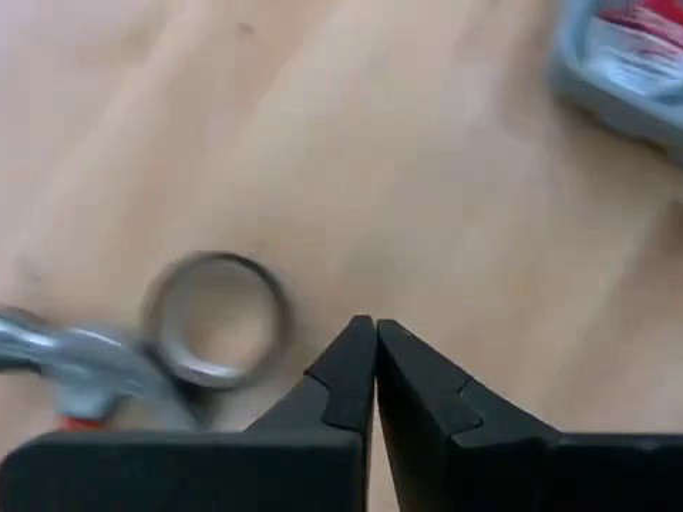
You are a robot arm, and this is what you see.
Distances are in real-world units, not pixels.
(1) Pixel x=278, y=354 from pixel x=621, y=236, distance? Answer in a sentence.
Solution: The direct distance between pixel x=278, y=354 and pixel x=621, y=236 works out to 12.1 cm.
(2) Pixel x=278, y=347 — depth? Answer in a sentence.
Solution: The camera sees pixel x=278, y=347 at a depth of 14.9 cm.
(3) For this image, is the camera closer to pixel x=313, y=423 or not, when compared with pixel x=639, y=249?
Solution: yes
